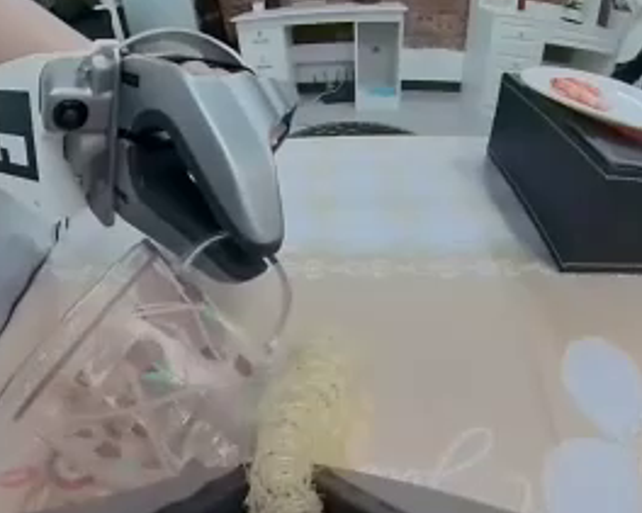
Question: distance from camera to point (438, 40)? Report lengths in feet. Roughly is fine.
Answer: 9 ft

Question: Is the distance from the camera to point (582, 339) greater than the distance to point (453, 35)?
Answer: no

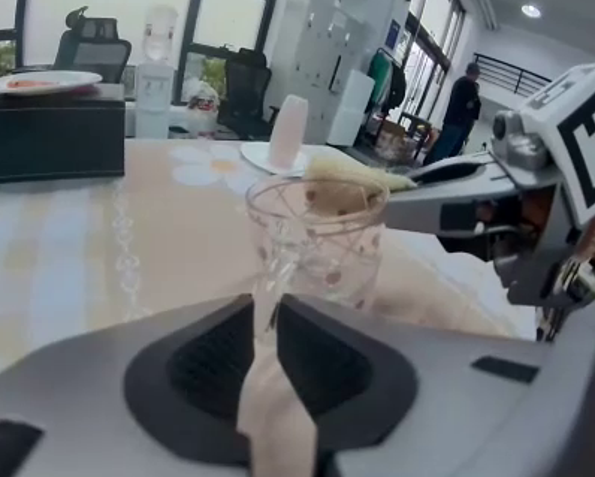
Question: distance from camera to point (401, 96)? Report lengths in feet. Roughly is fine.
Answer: 9 ft

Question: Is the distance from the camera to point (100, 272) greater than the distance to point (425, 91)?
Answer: no

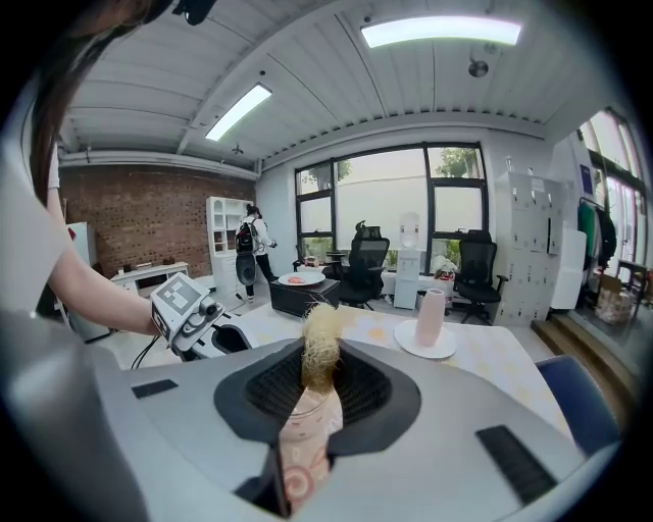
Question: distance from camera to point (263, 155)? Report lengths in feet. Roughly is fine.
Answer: 9 ft

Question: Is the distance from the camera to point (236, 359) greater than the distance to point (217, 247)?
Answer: no

